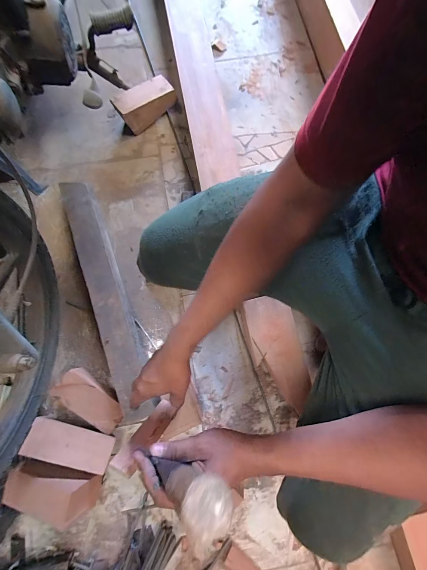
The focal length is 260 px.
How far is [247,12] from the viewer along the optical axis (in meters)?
0.89

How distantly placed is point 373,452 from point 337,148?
0.30 m

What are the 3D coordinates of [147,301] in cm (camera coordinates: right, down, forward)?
(-16.7, 4.3, 66.2)

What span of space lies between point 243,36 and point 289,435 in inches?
44.92

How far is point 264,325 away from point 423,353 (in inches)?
11.31

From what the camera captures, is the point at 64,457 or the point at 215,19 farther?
the point at 215,19

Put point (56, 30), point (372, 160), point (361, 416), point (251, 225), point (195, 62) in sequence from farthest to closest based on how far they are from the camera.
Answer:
1. point (195, 62)
2. point (56, 30)
3. point (361, 416)
4. point (251, 225)
5. point (372, 160)

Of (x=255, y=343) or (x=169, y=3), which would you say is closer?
(x=255, y=343)

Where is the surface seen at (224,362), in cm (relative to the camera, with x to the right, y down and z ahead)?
(2.7, 18.6, 62.8)

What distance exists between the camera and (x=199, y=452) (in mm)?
303

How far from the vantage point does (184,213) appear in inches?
15.22

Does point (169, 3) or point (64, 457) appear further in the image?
point (169, 3)

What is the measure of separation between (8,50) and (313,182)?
1.983 feet

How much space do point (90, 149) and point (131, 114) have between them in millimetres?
166

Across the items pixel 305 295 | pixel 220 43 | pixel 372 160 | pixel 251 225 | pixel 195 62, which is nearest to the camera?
pixel 372 160

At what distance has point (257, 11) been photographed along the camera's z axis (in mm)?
892

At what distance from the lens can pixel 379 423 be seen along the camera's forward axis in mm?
289

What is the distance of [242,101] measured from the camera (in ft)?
2.62

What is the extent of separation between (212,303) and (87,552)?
0.66 meters

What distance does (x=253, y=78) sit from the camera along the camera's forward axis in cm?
82.6

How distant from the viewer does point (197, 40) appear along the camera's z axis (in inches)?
30.63

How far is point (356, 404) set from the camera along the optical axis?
1.101 feet

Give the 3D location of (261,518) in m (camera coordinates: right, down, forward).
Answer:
(0.105, 0.508, 0.567)
